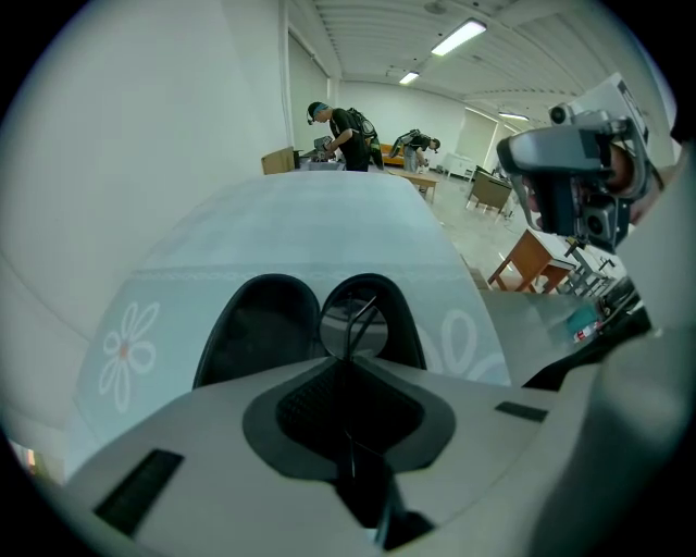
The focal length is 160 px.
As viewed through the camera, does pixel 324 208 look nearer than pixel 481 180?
Yes

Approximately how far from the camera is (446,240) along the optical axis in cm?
23.3

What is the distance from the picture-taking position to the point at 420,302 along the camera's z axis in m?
0.157

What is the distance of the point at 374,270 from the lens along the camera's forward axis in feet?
0.606

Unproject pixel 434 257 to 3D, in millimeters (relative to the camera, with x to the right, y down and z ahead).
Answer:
(119, -26, 205)

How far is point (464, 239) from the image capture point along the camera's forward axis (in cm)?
201.6

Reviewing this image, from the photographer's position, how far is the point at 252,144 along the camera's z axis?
81.3cm

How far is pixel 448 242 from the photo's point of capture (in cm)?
23.1

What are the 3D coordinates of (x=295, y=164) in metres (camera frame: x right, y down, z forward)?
(-0.492, -1.077, 1.365)

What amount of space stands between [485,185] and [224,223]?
4466mm

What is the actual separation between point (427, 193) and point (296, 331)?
153.49 inches

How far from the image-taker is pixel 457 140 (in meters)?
3.357

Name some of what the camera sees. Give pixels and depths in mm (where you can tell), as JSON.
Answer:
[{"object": "case", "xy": [259, 325], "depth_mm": 114}, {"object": "glasses", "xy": [353, 324]}]

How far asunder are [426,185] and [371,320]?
331.3 centimetres

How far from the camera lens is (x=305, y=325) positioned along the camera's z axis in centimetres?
13.1

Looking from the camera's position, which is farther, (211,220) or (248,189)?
(248,189)

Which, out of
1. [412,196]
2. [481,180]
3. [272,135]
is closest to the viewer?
[412,196]

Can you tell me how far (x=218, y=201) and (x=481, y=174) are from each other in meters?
4.533
